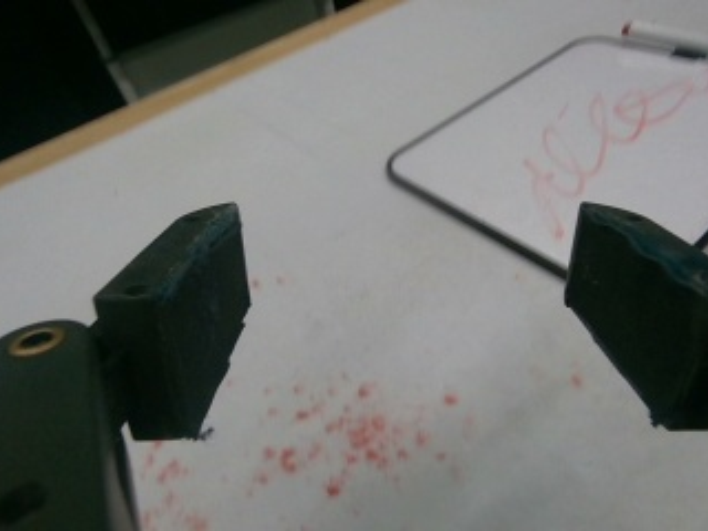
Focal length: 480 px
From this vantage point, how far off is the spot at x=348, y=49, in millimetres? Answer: 418 mm
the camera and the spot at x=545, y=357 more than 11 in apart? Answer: no
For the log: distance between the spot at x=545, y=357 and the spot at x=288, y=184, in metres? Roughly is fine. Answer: 0.18 m
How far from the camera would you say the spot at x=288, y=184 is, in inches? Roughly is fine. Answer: 11 in
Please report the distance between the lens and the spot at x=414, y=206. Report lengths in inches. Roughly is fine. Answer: 10 in
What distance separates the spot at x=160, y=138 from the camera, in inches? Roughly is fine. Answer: 14 in
